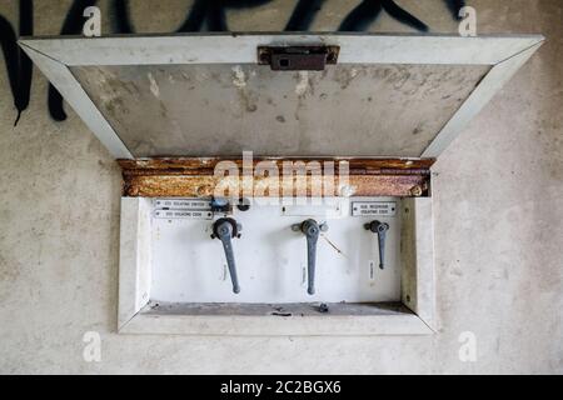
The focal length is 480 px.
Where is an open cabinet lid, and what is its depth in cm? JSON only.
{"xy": [272, 98], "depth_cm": 58.4}
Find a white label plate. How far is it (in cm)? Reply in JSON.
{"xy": [374, 209], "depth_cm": 75.8}
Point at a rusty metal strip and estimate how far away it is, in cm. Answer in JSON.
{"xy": [213, 163], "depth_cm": 70.4}
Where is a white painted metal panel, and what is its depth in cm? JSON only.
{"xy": [274, 260], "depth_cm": 75.7}
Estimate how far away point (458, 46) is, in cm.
52.4
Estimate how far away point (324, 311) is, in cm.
74.4
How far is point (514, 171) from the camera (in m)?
0.760
